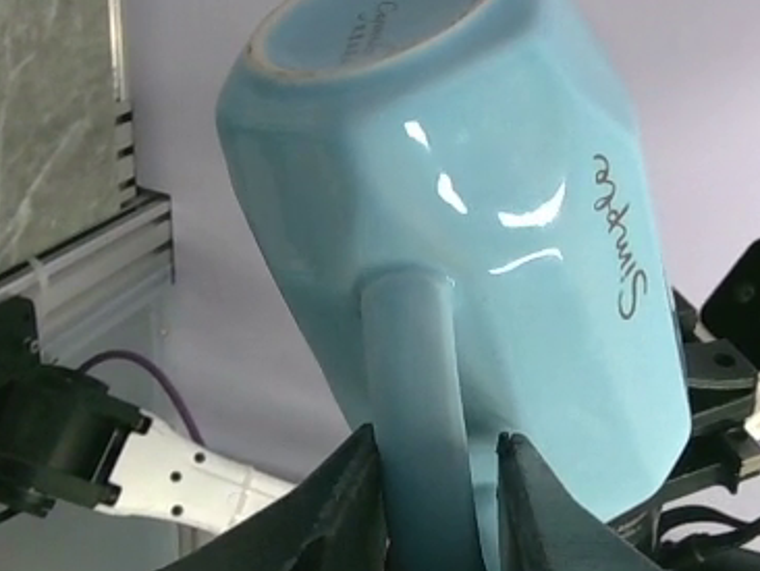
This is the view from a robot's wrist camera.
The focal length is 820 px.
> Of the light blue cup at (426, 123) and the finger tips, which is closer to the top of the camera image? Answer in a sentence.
The light blue cup at (426, 123) is nearer the top of the camera image than the finger tips.
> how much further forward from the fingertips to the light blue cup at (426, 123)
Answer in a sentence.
Along the tool axis, the light blue cup sits beyond the tool tip by 1.9 centimetres.
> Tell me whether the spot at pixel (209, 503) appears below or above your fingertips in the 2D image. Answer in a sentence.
In the 2D image, the spot at pixel (209, 503) is below the fingertips.
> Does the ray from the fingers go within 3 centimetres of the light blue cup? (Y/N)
N
